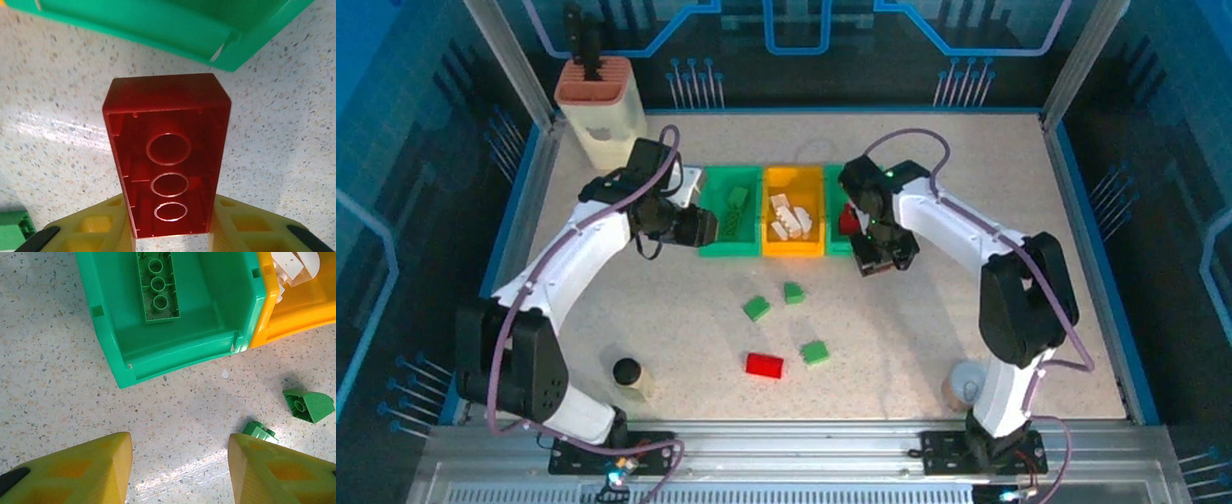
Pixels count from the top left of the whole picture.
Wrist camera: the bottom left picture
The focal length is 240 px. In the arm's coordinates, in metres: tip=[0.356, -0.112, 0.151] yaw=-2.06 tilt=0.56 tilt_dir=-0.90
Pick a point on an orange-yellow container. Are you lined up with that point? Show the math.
Orange-yellow container: pixel (313, 317)
Going straight down, the gripper lands at: (145, 399)
Error right in the picture ≈ 0.153 m
Error up in the picture ≈ 0.078 m
Picture right, in the arm's axes = (cos(yaw), sin(yaw)) = (cos(-2.06), sin(-2.06)) = (-0.470, -0.883)
Picture up, in the arm's axes = (-sin(yaw), cos(yaw)) = (0.883, -0.470)
Move = error right × picture right + error up × picture up = 0.153 × (-0.470, -0.883) + 0.078 × (0.883, -0.470) = (-0.003, -0.172) m
Target = tip + move = (0.356, -0.112) + (-0.003, -0.172) = (0.353, -0.284) m
Length of the move = √((-0.003)² + (-0.172)²) = 0.172 m
Lined up (within 0.02 m)? 0.172 ≥ 0.02, so no
